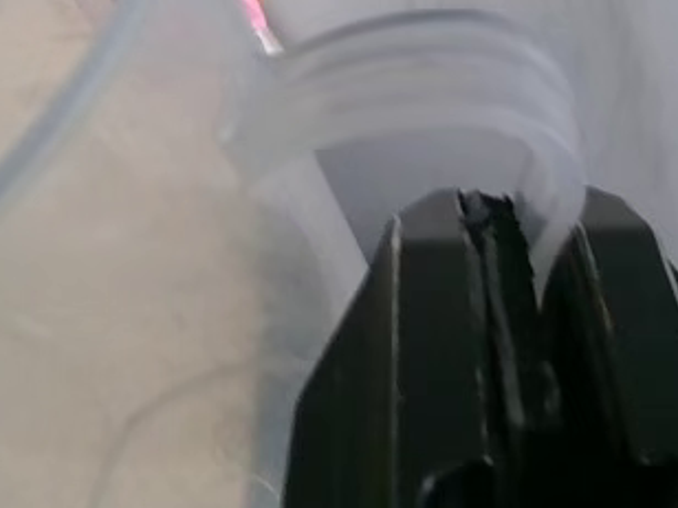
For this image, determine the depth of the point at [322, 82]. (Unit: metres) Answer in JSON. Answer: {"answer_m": 0.076}
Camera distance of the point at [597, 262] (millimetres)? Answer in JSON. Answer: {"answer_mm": 66}
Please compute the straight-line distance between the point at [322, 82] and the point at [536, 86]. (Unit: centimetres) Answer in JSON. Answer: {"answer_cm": 1.9}
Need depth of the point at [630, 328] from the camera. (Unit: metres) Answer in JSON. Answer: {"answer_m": 0.061}
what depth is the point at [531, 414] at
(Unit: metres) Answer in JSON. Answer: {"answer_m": 0.060}
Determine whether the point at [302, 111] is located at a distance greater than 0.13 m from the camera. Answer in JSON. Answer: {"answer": false}
